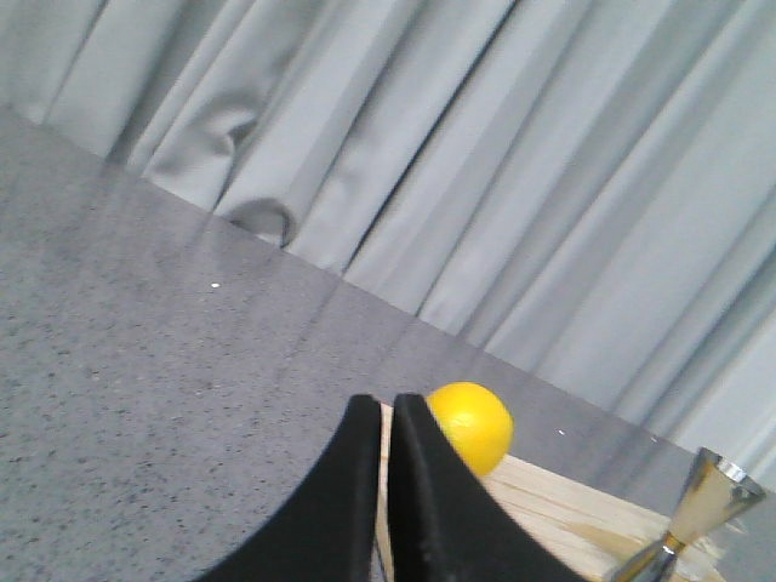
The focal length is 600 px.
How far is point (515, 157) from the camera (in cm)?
78.7
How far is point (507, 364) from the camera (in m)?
0.86
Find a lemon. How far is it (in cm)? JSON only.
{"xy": [475, 421], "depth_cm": 39.5}
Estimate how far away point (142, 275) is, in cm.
48.2
